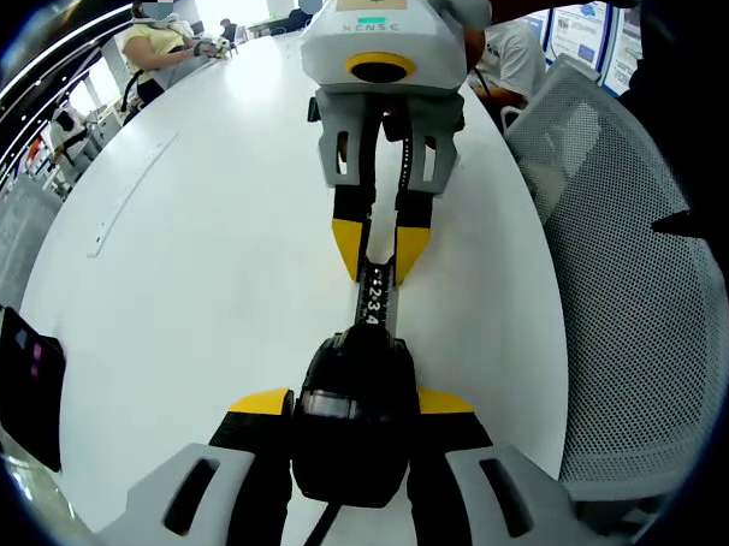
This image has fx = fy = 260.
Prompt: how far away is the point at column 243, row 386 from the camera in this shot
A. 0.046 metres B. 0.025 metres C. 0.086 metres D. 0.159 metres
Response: D

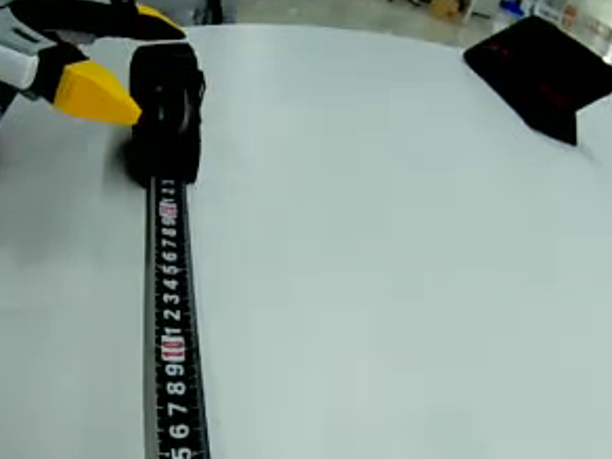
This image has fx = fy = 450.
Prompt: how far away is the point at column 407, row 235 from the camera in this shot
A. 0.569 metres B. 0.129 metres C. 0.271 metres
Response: C

